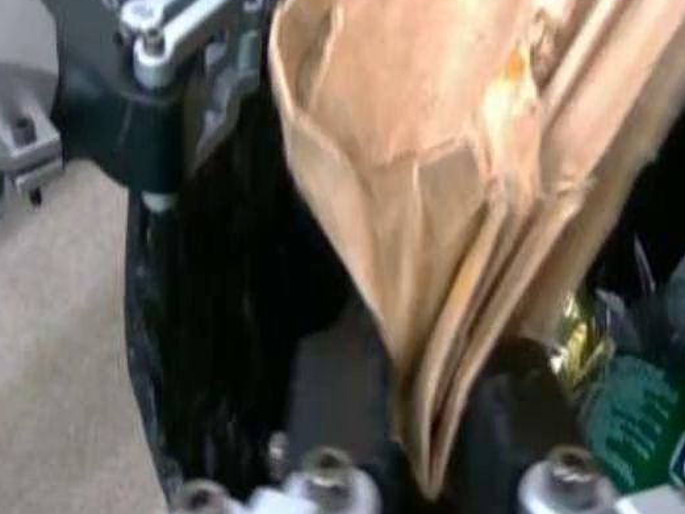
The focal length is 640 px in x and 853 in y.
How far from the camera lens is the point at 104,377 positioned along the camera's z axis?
1.929 feet

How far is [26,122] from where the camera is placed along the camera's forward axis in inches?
6.92

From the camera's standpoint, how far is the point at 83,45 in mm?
183

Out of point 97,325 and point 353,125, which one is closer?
point 353,125

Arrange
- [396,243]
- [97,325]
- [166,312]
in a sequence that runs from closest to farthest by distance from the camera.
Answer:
[396,243], [166,312], [97,325]

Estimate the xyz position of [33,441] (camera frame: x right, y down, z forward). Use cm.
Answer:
(-27.7, 12.5, 57.1)

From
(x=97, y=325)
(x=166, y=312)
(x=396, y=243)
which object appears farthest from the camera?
(x=97, y=325)

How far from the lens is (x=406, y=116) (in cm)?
11.6

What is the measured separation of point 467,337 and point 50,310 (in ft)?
1.996

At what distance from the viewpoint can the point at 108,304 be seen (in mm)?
626

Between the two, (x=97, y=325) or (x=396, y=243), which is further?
(x=97, y=325)

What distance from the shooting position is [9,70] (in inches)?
6.70

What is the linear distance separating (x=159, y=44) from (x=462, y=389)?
4.76 inches

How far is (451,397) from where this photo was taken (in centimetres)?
10.9

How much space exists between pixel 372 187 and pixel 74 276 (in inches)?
23.53

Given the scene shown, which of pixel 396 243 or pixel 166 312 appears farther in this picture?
pixel 166 312

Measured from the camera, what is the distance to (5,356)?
2.030 ft

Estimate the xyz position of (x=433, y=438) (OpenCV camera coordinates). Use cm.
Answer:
(1.6, 2.4, 11.1)

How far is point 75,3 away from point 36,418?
473 mm

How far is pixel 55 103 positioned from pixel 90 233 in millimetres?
518

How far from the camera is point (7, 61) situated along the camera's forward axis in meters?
0.169

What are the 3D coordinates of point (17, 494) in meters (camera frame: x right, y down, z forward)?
(-0.281, 0.156, 0.550)
